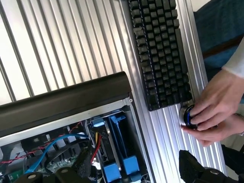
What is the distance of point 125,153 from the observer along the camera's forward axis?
0.260 metres

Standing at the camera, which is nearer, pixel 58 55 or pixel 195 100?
pixel 58 55

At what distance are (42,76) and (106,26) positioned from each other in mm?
196

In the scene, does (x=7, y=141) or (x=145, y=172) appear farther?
(x=145, y=172)

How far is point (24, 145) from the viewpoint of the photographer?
252 millimetres

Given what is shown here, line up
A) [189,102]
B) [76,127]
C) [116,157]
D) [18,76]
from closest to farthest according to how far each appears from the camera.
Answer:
[116,157] → [76,127] → [18,76] → [189,102]

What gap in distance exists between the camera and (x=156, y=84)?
14.75 inches

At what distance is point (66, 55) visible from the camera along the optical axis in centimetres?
35.6

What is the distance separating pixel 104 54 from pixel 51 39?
0.128 m

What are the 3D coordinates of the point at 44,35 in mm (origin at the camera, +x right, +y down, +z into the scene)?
(-178, -135, 344)

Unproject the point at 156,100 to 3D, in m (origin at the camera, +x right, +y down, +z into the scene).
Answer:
(0.088, 0.018, 0.382)

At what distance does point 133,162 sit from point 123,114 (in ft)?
0.267

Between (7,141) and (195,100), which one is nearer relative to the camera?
(7,141)

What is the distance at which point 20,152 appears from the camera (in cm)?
25.3

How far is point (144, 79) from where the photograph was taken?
0.377 metres

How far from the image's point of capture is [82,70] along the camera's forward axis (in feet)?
1.199

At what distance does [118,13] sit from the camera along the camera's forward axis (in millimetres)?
375

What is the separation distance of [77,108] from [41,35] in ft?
0.802

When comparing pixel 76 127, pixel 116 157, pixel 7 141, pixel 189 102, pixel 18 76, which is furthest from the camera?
pixel 189 102

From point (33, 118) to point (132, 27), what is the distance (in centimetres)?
30.5

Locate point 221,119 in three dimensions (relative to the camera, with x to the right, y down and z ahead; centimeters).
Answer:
(22.6, 6.0, 33.6)

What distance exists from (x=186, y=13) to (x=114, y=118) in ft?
1.202

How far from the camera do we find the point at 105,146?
232 millimetres
